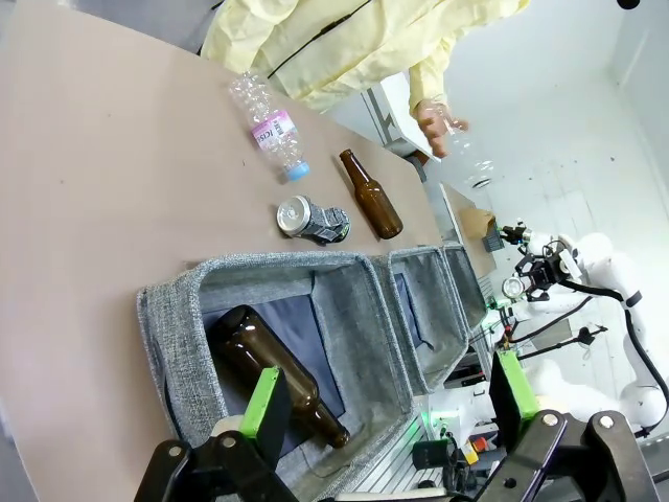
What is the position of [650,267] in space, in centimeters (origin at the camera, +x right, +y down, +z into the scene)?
(278.8, -2.8, 260.9)

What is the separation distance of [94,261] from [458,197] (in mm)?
2332

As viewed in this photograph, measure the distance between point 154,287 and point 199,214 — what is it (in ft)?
0.401

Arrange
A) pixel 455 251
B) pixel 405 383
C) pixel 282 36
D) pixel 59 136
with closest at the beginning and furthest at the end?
pixel 59 136 → pixel 405 383 → pixel 282 36 → pixel 455 251

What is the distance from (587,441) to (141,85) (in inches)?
18.02

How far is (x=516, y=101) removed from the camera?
3.224 metres

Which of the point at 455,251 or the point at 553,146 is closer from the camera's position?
the point at 455,251

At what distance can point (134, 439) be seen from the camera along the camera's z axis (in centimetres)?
24.0

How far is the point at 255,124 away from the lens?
1.626 feet

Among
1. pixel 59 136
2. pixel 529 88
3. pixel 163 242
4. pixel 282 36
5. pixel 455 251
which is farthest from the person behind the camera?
pixel 529 88

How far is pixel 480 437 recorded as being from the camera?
3.583 ft

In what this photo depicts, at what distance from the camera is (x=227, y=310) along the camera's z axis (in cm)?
35.8

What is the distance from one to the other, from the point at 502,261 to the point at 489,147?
1.191m

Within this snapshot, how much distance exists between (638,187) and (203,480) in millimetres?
3901

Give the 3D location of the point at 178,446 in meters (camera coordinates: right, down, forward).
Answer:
(-0.046, 0.049, 0.092)

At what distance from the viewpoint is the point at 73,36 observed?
26.0cm

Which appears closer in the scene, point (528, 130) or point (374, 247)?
point (374, 247)

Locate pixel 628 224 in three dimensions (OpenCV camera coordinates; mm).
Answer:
(2619, -420, 2740)

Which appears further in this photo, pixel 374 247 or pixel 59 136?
pixel 374 247

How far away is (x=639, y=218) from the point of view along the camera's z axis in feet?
8.799

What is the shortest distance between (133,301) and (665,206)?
3928mm

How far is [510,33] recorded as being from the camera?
2317mm

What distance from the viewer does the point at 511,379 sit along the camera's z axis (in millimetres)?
114
